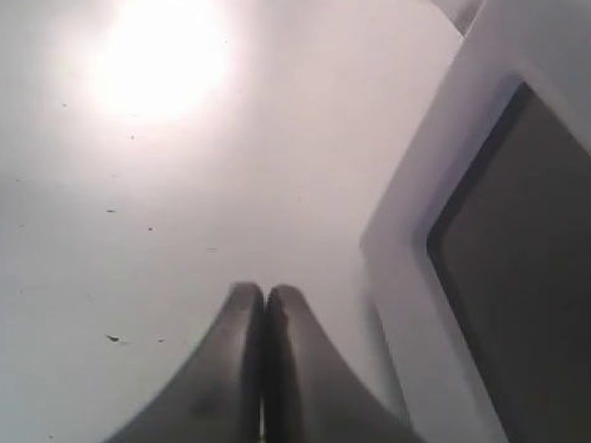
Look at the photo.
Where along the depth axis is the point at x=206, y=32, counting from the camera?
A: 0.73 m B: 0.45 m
A: 0.73 m
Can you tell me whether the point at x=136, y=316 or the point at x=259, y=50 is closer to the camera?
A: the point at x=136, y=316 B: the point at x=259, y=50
A: the point at x=136, y=316
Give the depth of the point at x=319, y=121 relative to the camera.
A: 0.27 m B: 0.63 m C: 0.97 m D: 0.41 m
B: 0.63 m
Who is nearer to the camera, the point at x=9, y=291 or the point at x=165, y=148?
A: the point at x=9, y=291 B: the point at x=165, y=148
A: the point at x=9, y=291
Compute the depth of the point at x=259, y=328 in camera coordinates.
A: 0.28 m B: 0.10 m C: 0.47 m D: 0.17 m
B: 0.10 m
